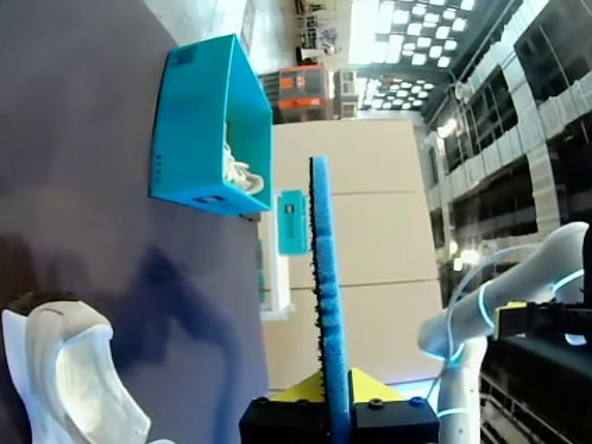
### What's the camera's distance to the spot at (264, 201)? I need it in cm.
Roughly 77.7 centimetres

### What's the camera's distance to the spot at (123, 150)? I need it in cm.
Roughly 38.5 centimetres

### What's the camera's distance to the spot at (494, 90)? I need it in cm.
Roughly 512.4 centimetres

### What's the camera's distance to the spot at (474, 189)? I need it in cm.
Roughly 607.1 centimetres

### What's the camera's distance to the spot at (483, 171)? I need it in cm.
Roughly 558.1 centimetres

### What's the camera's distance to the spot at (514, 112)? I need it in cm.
Roughly 457.4 centimetres

